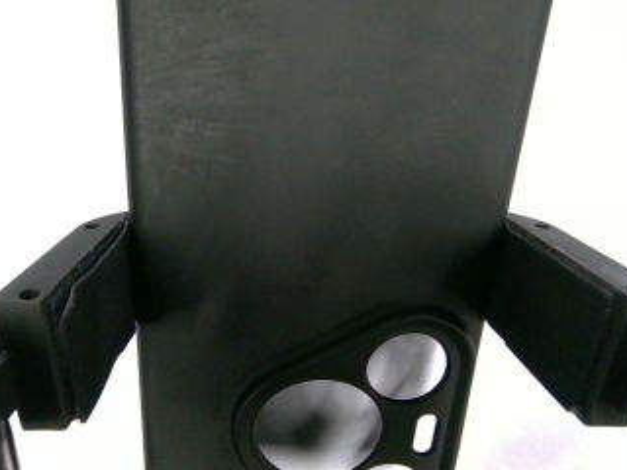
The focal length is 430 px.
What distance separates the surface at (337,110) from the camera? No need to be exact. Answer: The camera is 7 cm from the surface at (337,110).
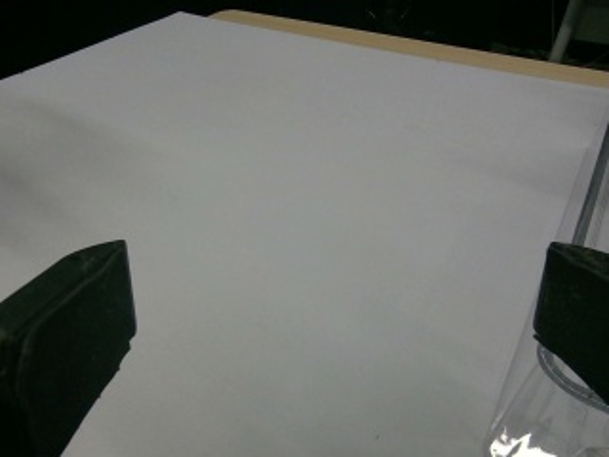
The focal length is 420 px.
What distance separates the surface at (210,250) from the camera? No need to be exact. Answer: The camera is 25 cm from the surface at (210,250).
